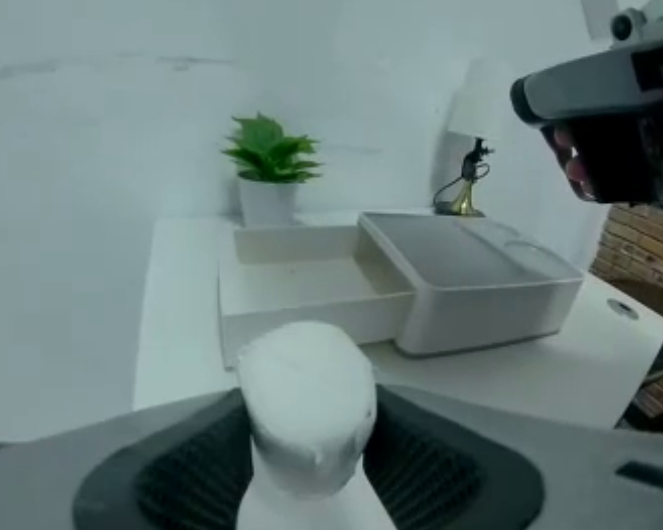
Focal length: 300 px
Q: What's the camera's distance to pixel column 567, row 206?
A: 107.2cm.
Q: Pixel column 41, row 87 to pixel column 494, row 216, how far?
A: They're about 115.2cm apart.
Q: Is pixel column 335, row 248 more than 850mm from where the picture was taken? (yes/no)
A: no
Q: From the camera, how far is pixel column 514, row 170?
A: The camera is 85.8cm from pixel column 514, row 170.
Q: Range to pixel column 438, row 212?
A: It's 76.1cm away.
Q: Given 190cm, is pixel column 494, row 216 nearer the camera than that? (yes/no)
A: yes
